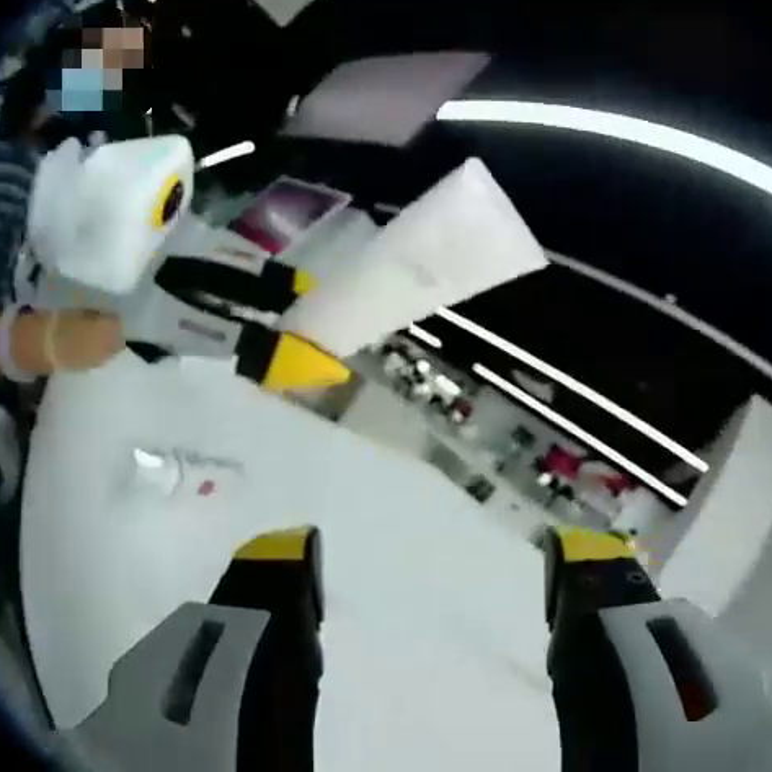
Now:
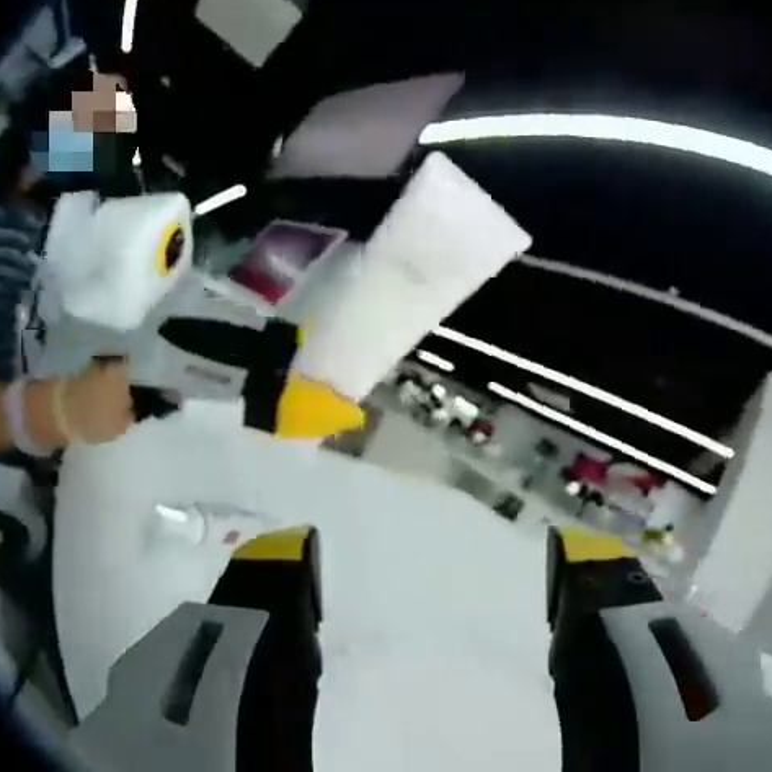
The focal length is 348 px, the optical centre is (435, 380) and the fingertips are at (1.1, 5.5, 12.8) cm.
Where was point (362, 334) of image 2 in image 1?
[356, 310]
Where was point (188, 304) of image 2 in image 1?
[187, 243]
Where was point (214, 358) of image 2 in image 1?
[210, 311]
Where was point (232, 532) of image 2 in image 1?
[207, 483]
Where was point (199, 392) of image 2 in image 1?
[194, 348]
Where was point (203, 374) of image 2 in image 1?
[198, 329]
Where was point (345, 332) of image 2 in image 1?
[340, 306]
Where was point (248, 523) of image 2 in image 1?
[222, 473]
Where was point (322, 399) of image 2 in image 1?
[312, 360]
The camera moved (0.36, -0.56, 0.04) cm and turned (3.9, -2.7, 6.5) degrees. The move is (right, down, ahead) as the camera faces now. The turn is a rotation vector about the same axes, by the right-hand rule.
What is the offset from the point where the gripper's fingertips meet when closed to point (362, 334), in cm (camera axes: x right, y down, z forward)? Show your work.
Match in image 1: (356, 310)
Lens distortion: too large to triangulate
Depth ≈ 16.8 cm
Right of the camera = (x - centre x) · depth / focal length = (362 - 435) · 16.8 / 348 = -3.5 cm
Down from the camera = (y - centre y) · depth / focal length = (334 - 380) · 16.8 / 348 = -2.2 cm
Offset = (right, down, depth) - fingertips = (-3.5, -2.2, 16.8) - (1.1, 5.5, 12.8) = (-4.6, -7.7, 4.0) cm
Is that point where the fingertips would close? no
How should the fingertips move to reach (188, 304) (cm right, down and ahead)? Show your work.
Match in image 1: (187, 243)
Lens distortion: too large to triangulate
Depth ≈ 15.3 cm
Right of the camera ≈ -13.6 cm
Down from the camera ≈ -4.2 cm
Offset = (right, down, depth) - fingertips = (-13.6, -4.2, 15.3) - (1.1, 5.5, 12.8) = (-14.7, -9.7, 2.5) cm
Is that point where the fingertips would close? no
